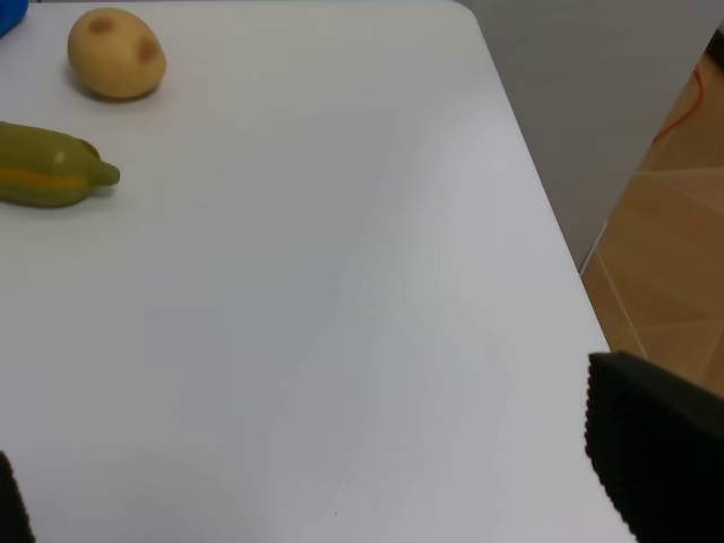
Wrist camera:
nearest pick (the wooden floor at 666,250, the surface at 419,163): the surface at 419,163
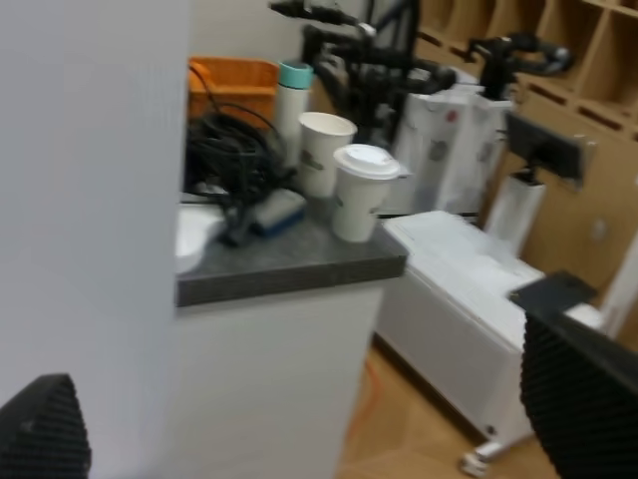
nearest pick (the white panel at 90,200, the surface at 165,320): the white panel at 90,200
